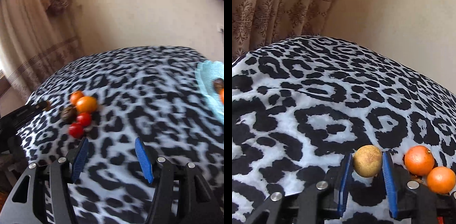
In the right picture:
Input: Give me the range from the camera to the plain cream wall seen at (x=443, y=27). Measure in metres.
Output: 0.705 m
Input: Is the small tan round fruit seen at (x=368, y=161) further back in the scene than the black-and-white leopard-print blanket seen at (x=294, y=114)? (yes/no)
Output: no
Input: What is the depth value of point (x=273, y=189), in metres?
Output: 0.116 m
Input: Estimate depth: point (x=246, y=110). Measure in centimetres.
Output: 15.9 cm
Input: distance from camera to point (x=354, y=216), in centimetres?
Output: 11.7 cm
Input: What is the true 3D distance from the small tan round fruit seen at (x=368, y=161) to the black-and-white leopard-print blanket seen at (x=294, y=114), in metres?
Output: 0.110 m
